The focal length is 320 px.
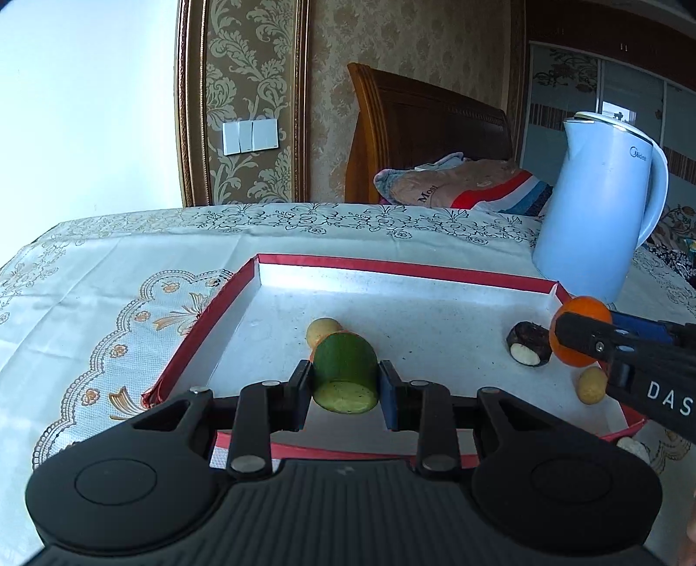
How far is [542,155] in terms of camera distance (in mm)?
2830

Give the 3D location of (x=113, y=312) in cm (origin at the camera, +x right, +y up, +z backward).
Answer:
(-23.4, -2.3, -27.0)

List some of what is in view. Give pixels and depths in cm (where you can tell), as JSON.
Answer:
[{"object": "red-rimmed tray", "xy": [392, 265], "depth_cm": 30.6}, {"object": "pale round fruit", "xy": [323, 331]}, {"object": "dark fruit", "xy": [529, 349], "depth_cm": 22.4}]

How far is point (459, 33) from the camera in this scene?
1.372 metres

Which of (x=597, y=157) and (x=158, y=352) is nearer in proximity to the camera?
(x=158, y=352)

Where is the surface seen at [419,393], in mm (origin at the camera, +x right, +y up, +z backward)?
(24, -34, -101)

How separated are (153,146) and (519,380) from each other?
2.805 ft

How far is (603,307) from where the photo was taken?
145 mm

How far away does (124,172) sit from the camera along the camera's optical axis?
2.081 ft

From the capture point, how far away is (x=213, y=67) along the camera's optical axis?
633 millimetres

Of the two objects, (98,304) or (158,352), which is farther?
(98,304)

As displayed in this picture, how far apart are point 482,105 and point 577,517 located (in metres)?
2.303

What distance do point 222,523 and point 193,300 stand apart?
0.946 feet

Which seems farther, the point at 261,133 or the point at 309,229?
the point at 261,133

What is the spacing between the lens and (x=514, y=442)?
0.062m

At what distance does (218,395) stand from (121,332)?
13.0 centimetres

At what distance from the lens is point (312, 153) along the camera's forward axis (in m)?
1.051

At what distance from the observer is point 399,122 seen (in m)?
1.141
